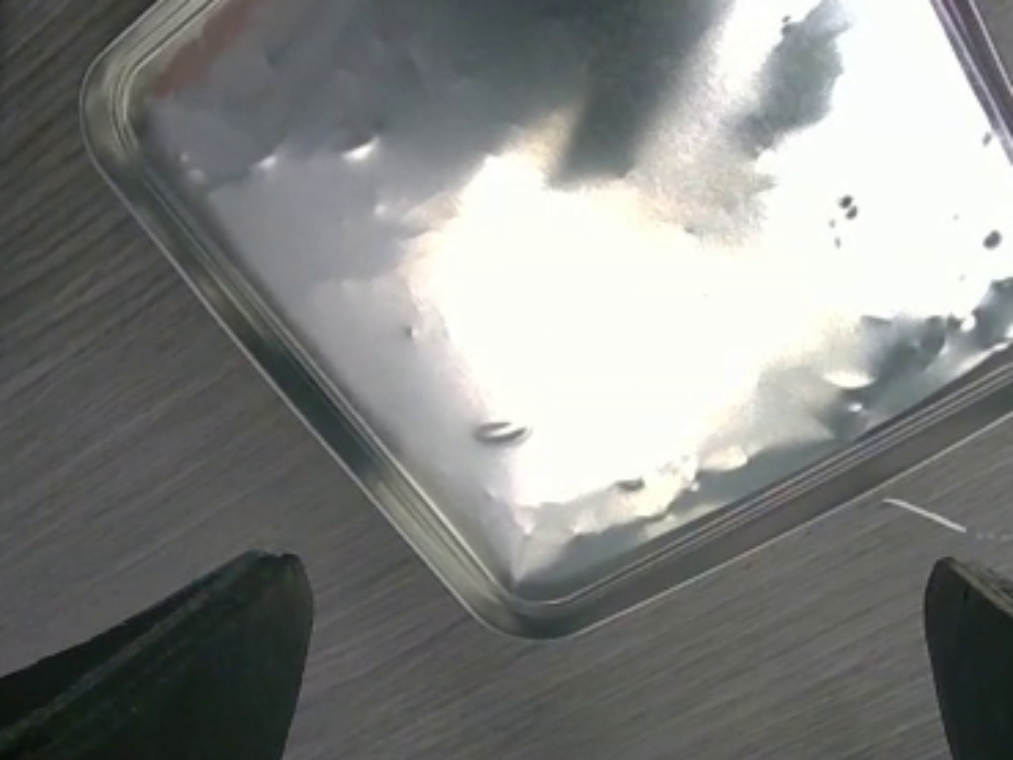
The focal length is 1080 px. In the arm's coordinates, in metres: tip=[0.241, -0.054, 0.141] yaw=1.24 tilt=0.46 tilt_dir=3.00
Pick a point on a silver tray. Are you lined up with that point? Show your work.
Silver tray: at (586, 141)
Where the gripper would land: (667, 299)
Offset right in the image ≈ -0.019 m
Offset up in the image ≈ 0.038 m
Image right, in the arm's axes = (cos(yaw), sin(yaw)) = (cos(1.24), sin(1.24)) = (0.325, 0.946)
Image up, in the arm's axes = (-sin(yaw), cos(yaw)) = (-0.946, 0.325)
Move = offset right * image right + offset up * image up = -0.019 * (0.325, 0.946) + 0.038 * (-0.946, 0.325) = (-0.042, -0.006) m
Target = tip + move = (0.241, -0.054) + (-0.042, -0.006) = (0.199, -0.060) m
Length of the move = sqrt((-0.042)^2 + (-0.006)^2) = 0.042 m
Lined up (within 0.02 m)? 0.042 >= 0.02, so no
